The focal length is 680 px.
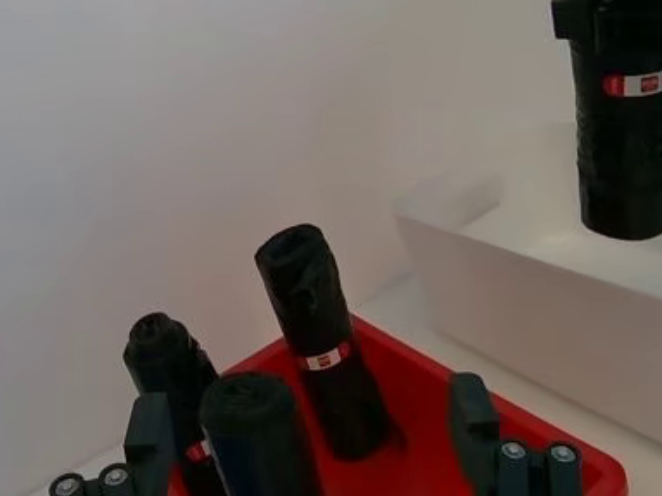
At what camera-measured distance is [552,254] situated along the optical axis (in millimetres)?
627

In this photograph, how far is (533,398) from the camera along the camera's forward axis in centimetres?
48.7

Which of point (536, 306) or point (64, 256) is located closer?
point (536, 306)

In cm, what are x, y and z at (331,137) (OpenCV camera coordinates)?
(0.0, -9.6, 58.5)

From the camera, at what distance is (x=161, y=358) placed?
0.36 metres

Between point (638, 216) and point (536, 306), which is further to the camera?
point (536, 306)

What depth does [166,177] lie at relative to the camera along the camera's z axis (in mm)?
514

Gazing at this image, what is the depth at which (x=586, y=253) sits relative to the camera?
0.62 meters

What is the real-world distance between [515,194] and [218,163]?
0.887 ft

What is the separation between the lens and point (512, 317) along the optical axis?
473 mm

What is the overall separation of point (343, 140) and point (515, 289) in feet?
0.70

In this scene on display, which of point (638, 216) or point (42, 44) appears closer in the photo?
point (638, 216)

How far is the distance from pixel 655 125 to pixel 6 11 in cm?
39.0

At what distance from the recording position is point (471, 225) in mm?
607

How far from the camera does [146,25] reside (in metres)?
0.47

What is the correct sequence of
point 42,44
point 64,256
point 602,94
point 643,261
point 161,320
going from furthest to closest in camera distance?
point 643,261 → point 64,256 → point 42,44 → point 161,320 → point 602,94

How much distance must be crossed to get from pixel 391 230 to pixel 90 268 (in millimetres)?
279

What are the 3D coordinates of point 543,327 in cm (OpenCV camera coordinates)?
(13.4, 5.0, 45.0)

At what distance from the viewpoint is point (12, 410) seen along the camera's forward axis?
501 millimetres

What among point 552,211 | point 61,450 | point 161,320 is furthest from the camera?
point 552,211

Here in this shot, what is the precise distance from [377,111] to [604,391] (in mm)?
295

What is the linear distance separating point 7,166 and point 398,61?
33.9 cm

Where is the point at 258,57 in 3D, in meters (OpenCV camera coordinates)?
(-0.058, -0.151, 0.528)
